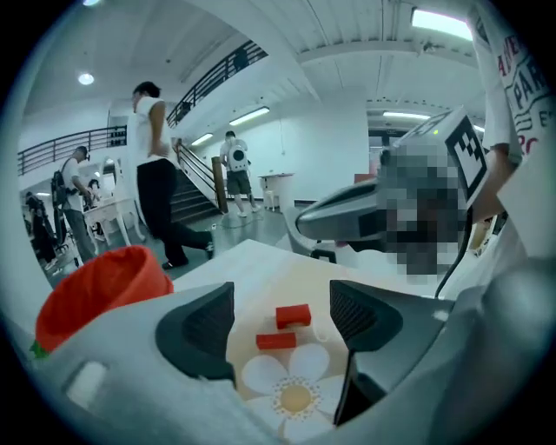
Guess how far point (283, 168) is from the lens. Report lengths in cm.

roughly 322 cm

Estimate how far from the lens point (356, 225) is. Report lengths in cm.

roughly 10 cm

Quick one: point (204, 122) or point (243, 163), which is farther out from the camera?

point (204, 122)

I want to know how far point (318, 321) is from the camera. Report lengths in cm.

roughly 21 cm

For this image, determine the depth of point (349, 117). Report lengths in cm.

roughly 212 cm

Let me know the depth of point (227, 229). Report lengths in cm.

roughly 197 cm

